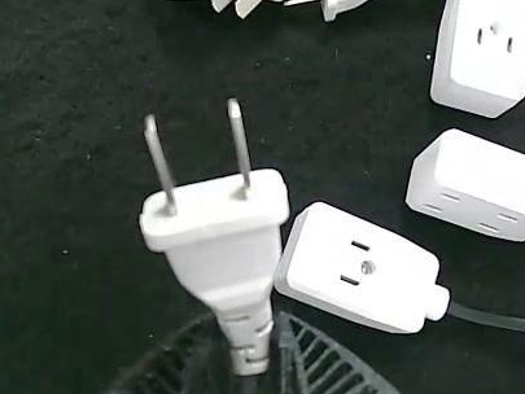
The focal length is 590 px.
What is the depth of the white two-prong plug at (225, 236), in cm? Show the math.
Physical size ≈ 2.4 cm
Opposite edges: (142, 231), (280, 240)
Size in the image = √((280 - 142)² + (240 - 231)²) = 138 px
Depth = focal length × physical size / size in the image = 590 × 2.4 / 138 = 10.3 cm
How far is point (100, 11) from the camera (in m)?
0.201
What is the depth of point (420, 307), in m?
0.189
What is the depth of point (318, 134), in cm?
20.9
